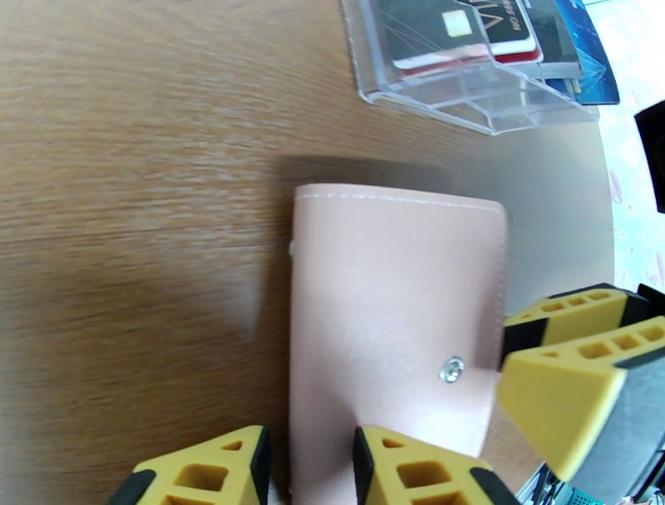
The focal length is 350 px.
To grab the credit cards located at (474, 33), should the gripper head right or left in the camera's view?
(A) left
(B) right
B
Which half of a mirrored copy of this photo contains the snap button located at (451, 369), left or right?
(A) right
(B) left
B
